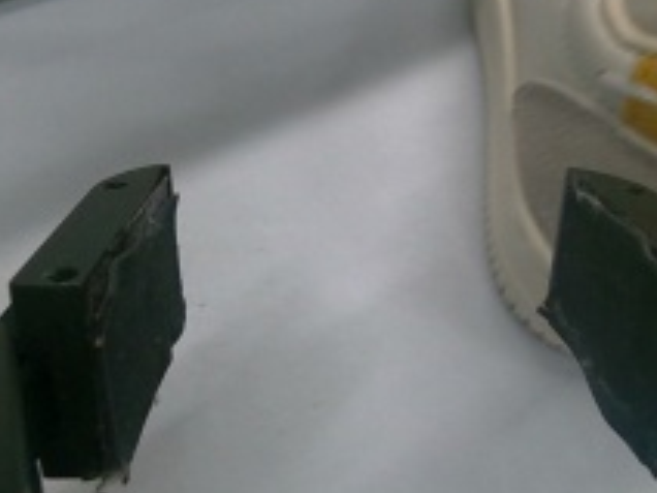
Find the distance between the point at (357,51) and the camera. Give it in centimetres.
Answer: Roughly 17.4 centimetres from the viewpoint.
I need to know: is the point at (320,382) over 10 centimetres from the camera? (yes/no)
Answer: Yes.
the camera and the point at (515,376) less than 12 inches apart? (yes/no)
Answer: Yes.
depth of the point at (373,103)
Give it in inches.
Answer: Around 6.6 inches.
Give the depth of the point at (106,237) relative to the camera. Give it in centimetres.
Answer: It's about 8.2 centimetres away.
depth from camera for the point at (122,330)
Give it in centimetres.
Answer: 8.1 centimetres, roughly.
